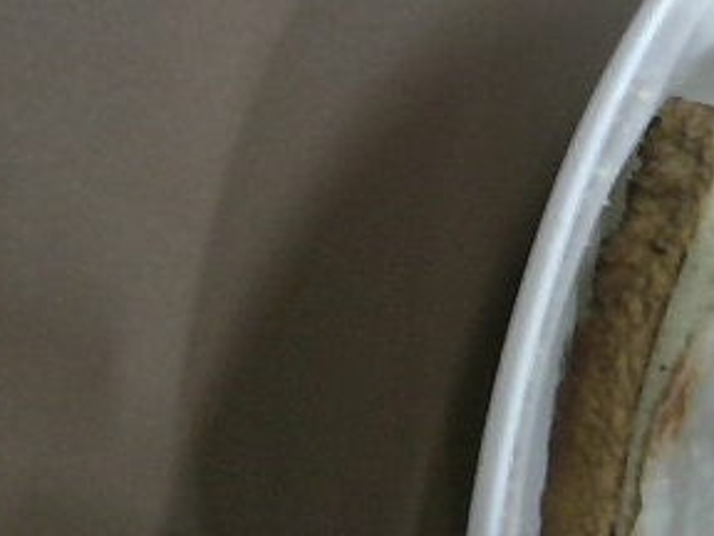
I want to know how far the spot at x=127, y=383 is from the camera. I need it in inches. 5.4 in
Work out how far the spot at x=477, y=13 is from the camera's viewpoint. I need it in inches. 6.8 in
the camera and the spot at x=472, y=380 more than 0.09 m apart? yep
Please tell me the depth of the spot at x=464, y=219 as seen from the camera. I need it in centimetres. 17.9 cm
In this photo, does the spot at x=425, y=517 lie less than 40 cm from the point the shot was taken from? yep
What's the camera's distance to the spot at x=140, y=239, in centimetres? 13.5 cm
